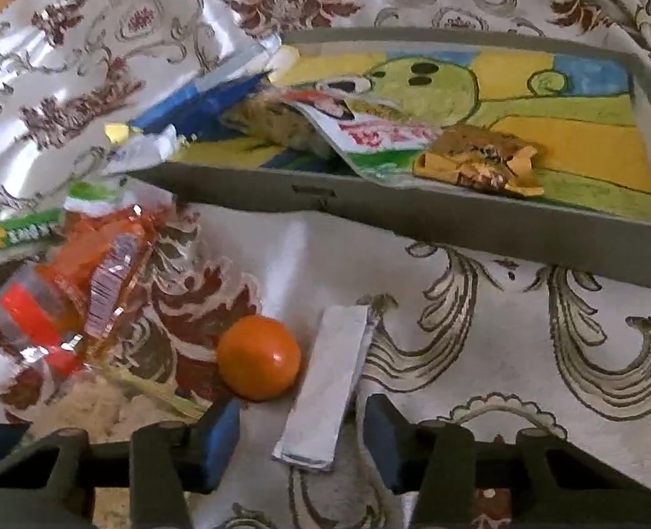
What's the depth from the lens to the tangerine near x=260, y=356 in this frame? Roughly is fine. roughly 175 mm
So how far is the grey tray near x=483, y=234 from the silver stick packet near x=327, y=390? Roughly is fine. roughly 94 mm
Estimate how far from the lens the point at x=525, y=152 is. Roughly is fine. roughly 231 mm
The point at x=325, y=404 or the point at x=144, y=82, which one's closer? the point at x=325, y=404
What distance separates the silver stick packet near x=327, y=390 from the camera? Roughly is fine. roughly 173 mm
